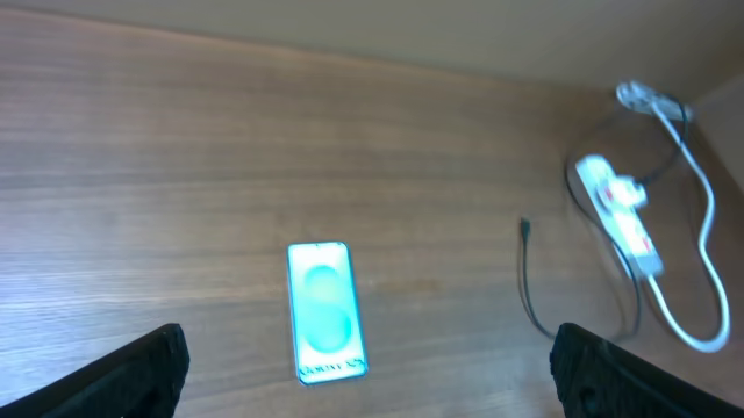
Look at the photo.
**Can you estimate how long the phone is? Answer in a sentence.**
The object referred to as the phone is roughly 15 cm long.

**Please identify which of the socket at (636, 94) and the phone is nearest the camera. Answer in a sentence.**
Of the socket at (636, 94) and the phone, the lower depth value goes to the phone.

**For my lab report, what is the width of the phone? Answer in a sentence.**
For the phone, the width is 7 cm.

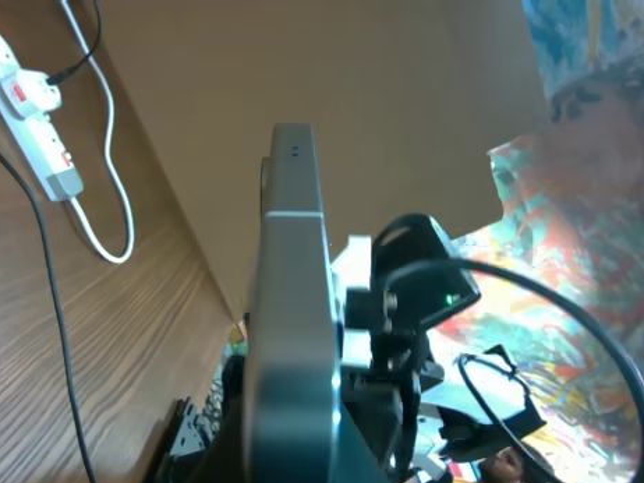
**For my lab report, what is the width of the white plug at (34, 97)? Answer in a sentence.**
For the white plug at (34, 97), the width is 5 cm.

